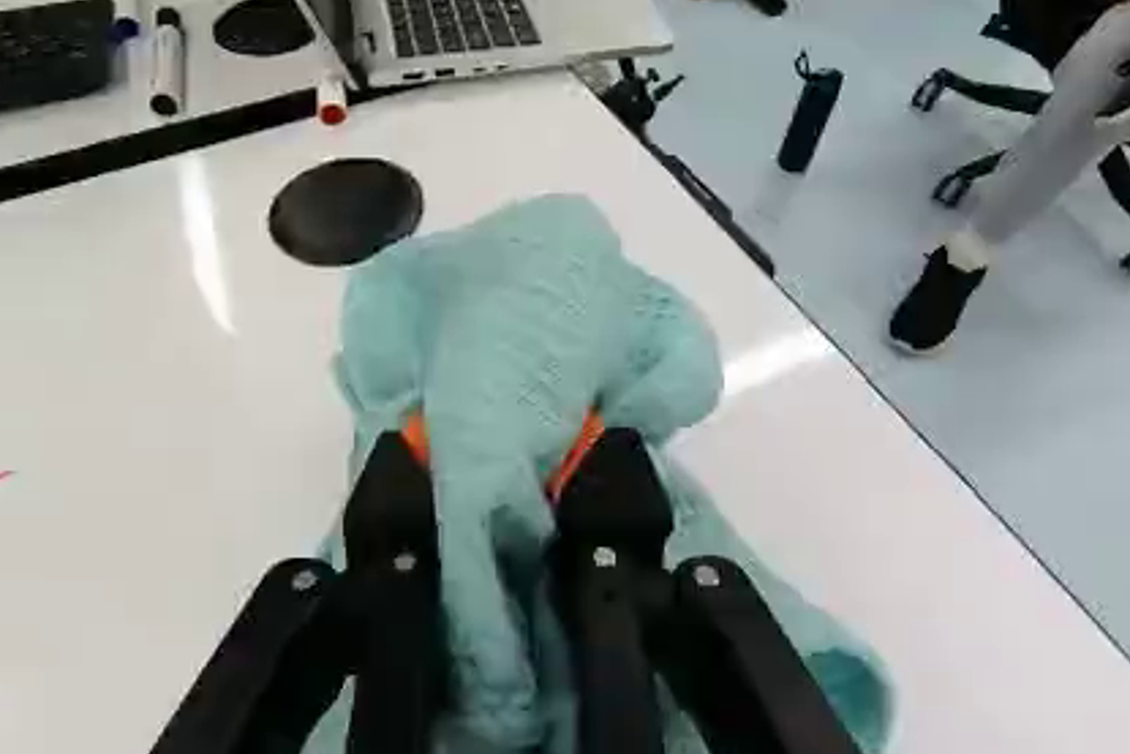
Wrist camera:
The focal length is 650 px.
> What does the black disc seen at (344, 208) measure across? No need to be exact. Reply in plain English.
The black disc seen at (344, 208) measures 88 mm across.
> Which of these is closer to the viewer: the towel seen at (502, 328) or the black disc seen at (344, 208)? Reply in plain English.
Between the towel seen at (502, 328) and the black disc seen at (344, 208), the one more in the foreground is the towel.
